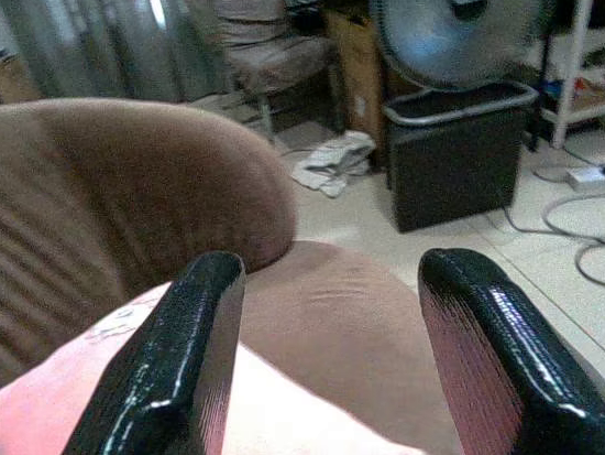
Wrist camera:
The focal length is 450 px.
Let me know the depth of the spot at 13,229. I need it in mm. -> I'd estimate 549 mm.
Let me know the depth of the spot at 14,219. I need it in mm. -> I'd estimate 553 mm.
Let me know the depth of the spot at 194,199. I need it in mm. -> I'd estimate 665 mm.
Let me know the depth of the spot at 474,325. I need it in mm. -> I'd estimate 72 mm.
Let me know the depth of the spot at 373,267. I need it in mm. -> I'd estimate 701 mm.
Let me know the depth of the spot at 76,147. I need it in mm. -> I'd estimate 616 mm.
